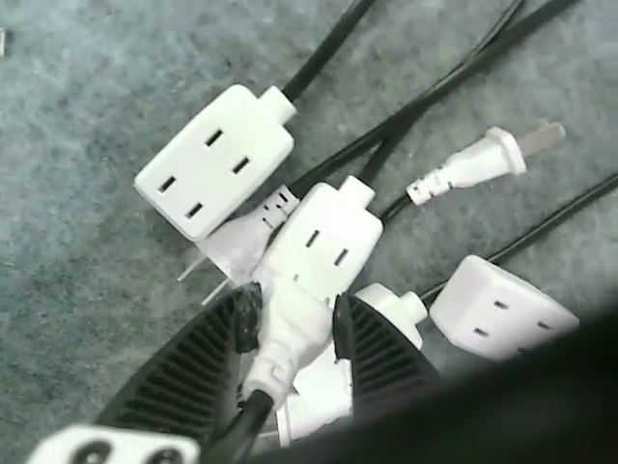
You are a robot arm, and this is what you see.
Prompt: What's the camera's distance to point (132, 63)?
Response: 15.3 centimeters from the camera.

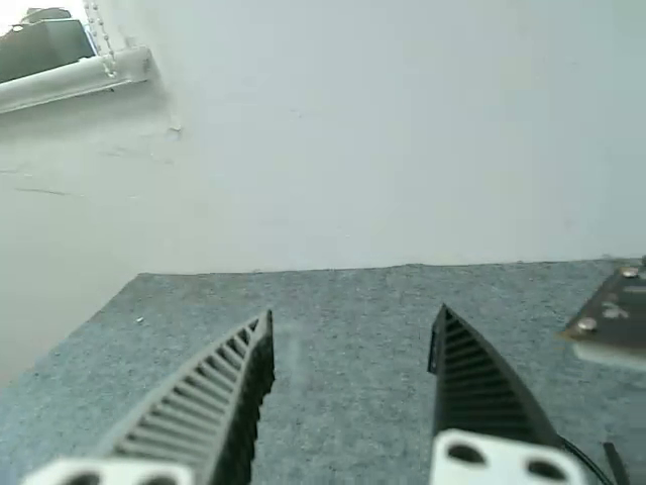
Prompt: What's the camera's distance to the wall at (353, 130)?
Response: 44.5 centimeters from the camera.

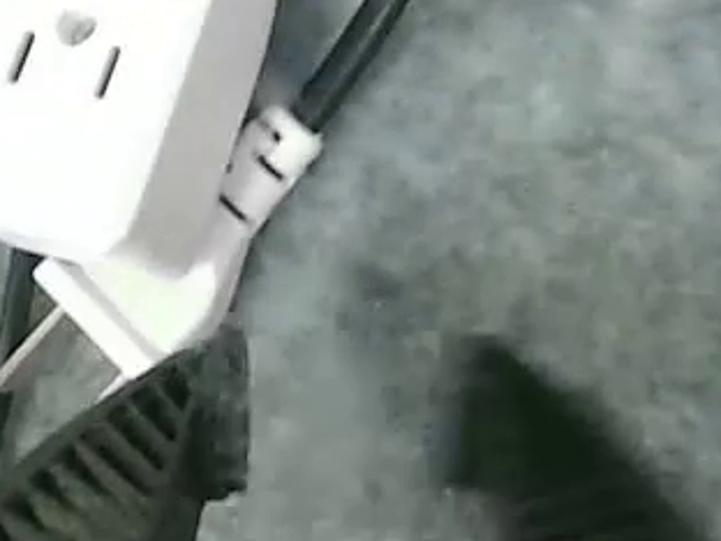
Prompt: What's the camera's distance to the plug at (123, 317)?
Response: 13.6 centimeters from the camera.

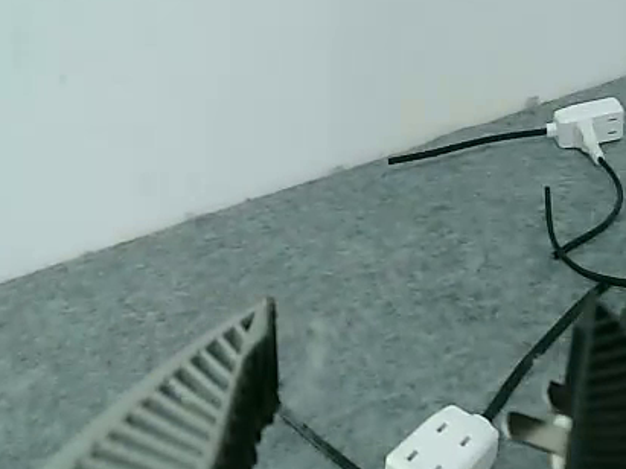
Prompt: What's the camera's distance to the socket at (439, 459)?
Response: 28.6 centimeters from the camera.

